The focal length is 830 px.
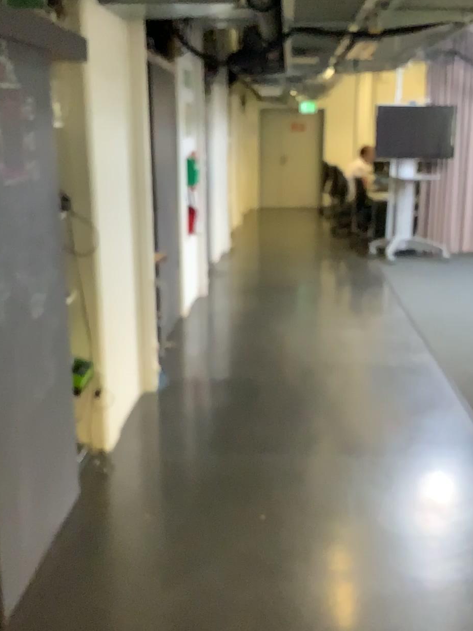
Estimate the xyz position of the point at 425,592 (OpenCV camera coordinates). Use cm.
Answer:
(68, 99, 291)

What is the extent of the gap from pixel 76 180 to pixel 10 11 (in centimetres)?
126

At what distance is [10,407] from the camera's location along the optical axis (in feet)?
9.36

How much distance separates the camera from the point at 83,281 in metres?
4.08

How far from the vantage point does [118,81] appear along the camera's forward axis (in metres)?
4.21

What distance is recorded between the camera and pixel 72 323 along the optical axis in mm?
4022

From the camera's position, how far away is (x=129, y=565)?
3106mm

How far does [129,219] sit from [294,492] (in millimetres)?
1740

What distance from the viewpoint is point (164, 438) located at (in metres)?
4.44

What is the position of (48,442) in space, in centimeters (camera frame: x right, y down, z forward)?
(-74, 50, 324)

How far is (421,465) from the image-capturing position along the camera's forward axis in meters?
4.03

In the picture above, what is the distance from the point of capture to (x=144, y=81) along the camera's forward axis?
483cm

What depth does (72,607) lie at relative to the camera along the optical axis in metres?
2.82

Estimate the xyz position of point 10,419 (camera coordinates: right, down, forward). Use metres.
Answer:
(-0.78, 0.36, 2.84)
